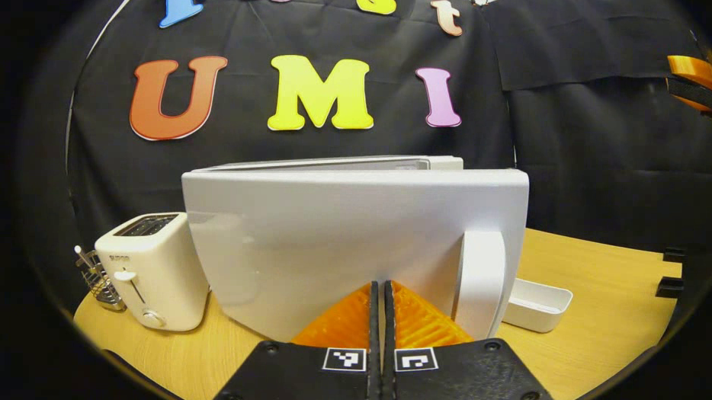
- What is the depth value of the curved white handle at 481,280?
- It's roughly 4.2in from the lens.
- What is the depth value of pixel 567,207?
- It's roughly 30.4in from the lens.
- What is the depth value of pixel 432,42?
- It's roughly 30.0in from the lens.
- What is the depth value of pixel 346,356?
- It's roughly 2.8in from the lens.
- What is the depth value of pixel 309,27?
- It's roughly 24.7in from the lens.
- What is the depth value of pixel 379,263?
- It's roughly 5.9in from the lens.
